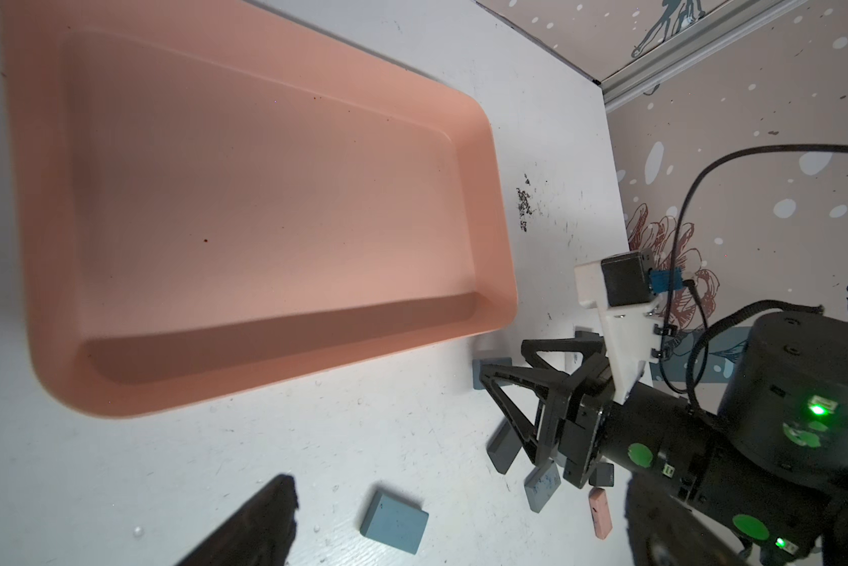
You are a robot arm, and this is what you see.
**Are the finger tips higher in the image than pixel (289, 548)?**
Yes.

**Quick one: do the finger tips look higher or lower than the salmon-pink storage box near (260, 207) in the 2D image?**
Lower.

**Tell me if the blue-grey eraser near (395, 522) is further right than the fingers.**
No.

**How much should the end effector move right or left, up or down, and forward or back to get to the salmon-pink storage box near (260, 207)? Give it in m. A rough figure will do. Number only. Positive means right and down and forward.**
[-0.12, -0.04, 0.14]

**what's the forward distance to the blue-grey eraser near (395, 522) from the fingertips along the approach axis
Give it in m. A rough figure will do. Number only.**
0.08

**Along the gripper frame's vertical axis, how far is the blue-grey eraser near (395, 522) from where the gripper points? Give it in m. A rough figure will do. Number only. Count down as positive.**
0.14

